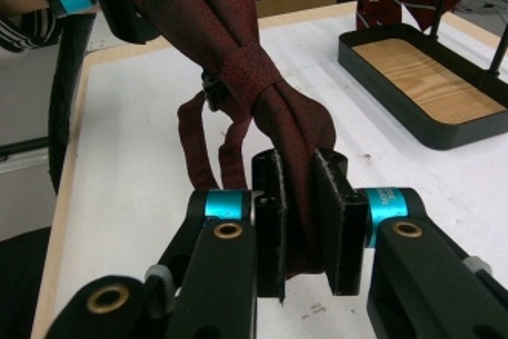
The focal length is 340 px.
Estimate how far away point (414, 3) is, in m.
0.390
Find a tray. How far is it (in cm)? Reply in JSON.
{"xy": [450, 100], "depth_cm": 33.4}
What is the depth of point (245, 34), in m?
0.095
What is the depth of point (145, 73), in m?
0.438
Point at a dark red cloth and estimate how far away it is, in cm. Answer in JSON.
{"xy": [199, 11], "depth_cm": 9.3}
